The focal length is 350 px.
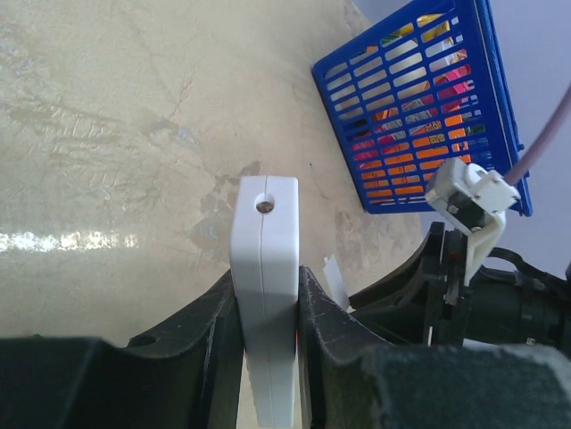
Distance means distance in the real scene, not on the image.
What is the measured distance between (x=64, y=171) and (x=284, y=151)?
8.89 inches

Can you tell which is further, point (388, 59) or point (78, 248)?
point (388, 59)

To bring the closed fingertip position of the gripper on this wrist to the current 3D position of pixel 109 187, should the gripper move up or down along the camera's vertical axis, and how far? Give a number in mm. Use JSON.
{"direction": "up", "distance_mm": 43}

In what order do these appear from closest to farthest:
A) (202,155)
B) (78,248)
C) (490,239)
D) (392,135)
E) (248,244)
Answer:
1. (248,244)
2. (78,248)
3. (490,239)
4. (202,155)
5. (392,135)

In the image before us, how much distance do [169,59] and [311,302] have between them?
24.9 centimetres

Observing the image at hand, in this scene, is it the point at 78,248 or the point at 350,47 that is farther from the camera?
the point at 350,47

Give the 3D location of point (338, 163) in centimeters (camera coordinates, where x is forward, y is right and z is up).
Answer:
(48.4, 6.6, 7.5)

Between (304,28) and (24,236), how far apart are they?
1.398 ft

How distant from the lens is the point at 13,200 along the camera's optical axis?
0.18 meters

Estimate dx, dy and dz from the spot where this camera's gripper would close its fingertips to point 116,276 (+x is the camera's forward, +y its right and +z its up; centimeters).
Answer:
(6.3, -9.9, -1.2)

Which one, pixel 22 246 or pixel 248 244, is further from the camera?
pixel 22 246

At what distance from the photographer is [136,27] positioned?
253 mm

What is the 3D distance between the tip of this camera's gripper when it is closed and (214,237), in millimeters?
143

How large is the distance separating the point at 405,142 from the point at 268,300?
0.38 metres

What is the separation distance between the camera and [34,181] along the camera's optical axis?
0.18 meters

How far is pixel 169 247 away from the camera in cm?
24.6

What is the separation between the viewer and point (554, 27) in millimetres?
664

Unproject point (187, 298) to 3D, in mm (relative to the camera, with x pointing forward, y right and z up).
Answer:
(250, -75, -59)

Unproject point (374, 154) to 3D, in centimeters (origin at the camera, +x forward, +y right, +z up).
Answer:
(47.6, 11.4, 8.6)

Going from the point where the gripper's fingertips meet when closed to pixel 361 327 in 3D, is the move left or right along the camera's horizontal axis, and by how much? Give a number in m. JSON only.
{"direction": "right", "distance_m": 0.025}

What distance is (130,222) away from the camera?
22.5 centimetres

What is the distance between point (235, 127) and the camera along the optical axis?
12.75 inches

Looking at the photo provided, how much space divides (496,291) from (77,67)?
0.32m

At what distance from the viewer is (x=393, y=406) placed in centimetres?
3.0

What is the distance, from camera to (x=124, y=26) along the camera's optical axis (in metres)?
0.24

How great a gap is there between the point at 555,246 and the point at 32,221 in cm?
79.7

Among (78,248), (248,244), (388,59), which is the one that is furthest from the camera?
(388,59)
